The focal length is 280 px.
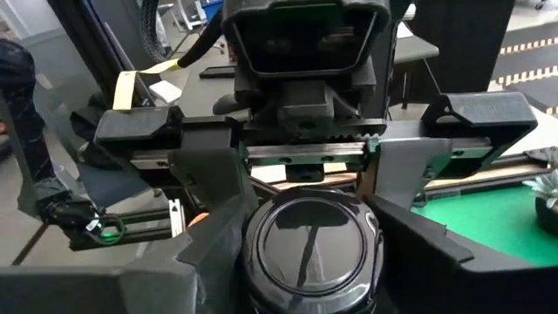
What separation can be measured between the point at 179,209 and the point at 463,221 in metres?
0.517

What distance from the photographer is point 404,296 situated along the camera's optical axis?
3.29 inches

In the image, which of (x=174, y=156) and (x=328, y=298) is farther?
(x=174, y=156)

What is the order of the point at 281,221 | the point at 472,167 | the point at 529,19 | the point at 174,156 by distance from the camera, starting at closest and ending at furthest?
the point at 281,221, the point at 174,156, the point at 472,167, the point at 529,19

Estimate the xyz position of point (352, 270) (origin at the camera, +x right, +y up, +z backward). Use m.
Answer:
(0.020, -0.032, -0.081)

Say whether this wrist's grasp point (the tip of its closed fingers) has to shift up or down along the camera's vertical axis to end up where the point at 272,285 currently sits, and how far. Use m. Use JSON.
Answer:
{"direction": "down", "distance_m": 0.020}

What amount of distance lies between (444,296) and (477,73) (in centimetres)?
249.9

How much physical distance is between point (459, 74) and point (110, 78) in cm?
235.1

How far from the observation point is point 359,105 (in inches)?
5.39

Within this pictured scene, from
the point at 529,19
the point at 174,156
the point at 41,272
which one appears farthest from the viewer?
the point at 529,19

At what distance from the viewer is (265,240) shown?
94 mm

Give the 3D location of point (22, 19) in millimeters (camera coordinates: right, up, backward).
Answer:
(-2784, 1477, -2999)

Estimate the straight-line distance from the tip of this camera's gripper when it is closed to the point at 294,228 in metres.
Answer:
0.017

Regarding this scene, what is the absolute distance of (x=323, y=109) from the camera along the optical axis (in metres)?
0.122

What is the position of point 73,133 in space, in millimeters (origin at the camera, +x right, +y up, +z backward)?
(-1032, 125, -1382)

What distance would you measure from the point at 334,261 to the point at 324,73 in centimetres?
7.7

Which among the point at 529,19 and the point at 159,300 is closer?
the point at 159,300

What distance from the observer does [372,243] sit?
0.273ft

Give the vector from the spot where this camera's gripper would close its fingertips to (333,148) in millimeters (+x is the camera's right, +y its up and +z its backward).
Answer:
(14, 23, -27)

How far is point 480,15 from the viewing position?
72.22 inches

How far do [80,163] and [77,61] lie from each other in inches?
19.64

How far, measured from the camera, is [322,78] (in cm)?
12.5

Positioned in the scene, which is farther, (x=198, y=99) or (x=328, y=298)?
(x=198, y=99)

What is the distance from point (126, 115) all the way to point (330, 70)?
0.093 meters

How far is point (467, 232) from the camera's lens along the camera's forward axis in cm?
49.0

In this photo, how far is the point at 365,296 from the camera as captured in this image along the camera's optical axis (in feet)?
0.264

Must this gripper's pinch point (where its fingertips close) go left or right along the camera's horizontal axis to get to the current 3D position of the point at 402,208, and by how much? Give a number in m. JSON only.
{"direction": "right", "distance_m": 0.028}
